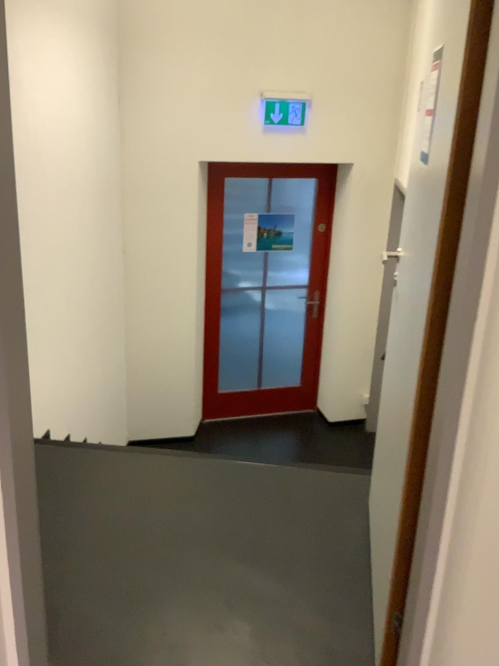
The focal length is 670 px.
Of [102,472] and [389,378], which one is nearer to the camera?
[389,378]

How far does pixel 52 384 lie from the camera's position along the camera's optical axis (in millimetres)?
3617

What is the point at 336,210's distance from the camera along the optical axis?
16.3 ft

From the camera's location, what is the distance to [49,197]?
3.30 metres

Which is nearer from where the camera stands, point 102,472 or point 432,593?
point 432,593

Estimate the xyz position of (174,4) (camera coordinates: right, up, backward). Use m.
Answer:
(-0.47, 2.03, -4.09)

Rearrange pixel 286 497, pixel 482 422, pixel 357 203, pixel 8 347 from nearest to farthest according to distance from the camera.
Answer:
pixel 482 422 < pixel 8 347 < pixel 286 497 < pixel 357 203

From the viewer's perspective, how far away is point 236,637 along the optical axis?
6.46ft

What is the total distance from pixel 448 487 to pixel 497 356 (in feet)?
1.17

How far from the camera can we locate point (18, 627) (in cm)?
164

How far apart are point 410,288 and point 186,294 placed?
3.02m

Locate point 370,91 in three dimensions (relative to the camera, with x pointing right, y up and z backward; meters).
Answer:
(0.84, 1.69, -4.65)

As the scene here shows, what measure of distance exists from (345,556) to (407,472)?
87cm

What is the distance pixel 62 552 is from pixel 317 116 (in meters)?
3.42

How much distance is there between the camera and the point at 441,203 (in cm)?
143

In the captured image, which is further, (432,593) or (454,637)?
(432,593)

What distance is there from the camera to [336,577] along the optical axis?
224 centimetres

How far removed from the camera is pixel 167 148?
438 centimetres

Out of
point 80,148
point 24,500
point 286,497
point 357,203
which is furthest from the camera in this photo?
point 357,203

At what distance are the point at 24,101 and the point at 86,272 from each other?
118cm

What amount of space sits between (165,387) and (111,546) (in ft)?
8.65

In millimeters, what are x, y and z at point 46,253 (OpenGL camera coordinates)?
(-1022, 398, -3352)

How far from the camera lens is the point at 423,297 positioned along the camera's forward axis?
173 cm
